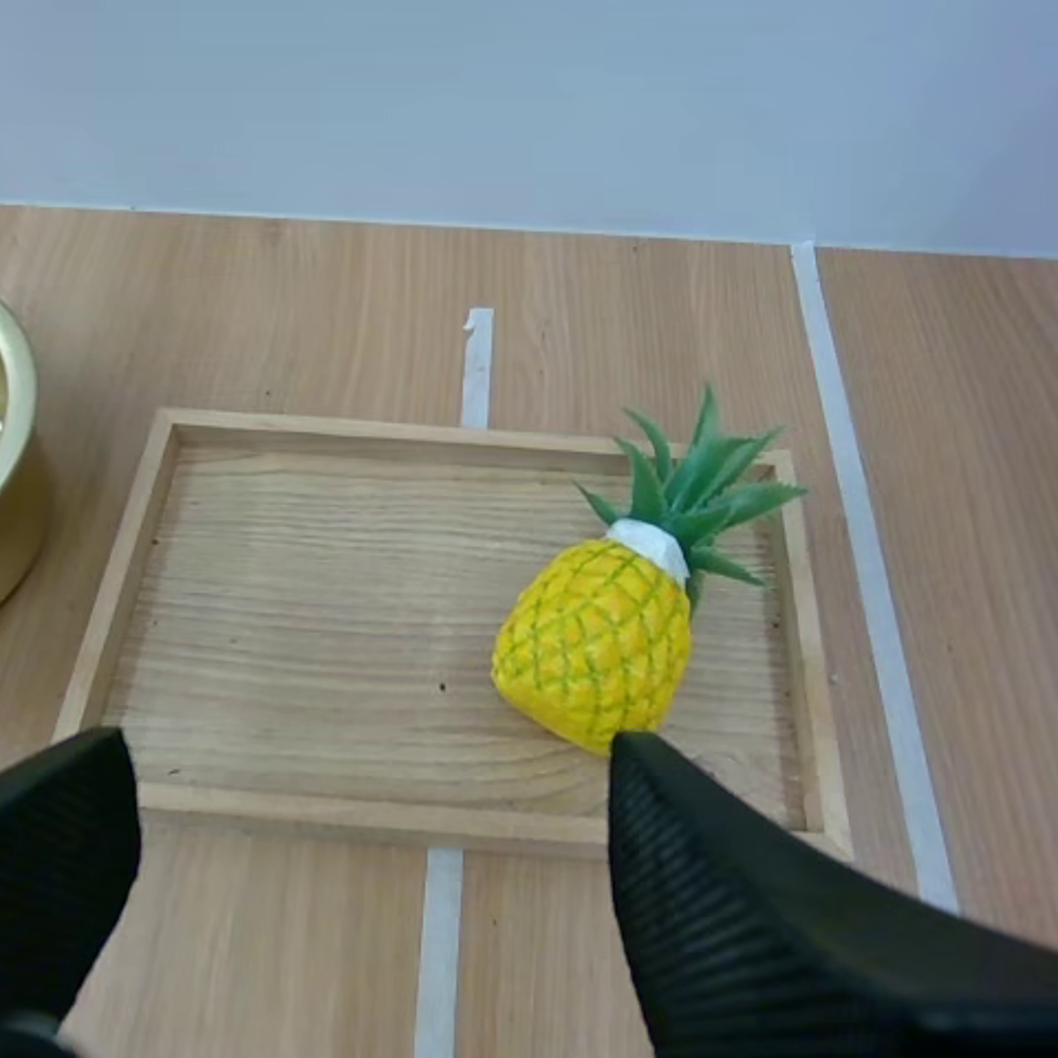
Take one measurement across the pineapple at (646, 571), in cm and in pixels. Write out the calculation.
True size ≈ 11.5 cm
Opposite edges: (551, 728), (729, 437)
Size in pixels = √((729 - 551)² + (728 - 437)²) = 341 px
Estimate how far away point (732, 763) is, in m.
0.296
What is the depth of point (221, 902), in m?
0.279
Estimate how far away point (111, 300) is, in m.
0.416
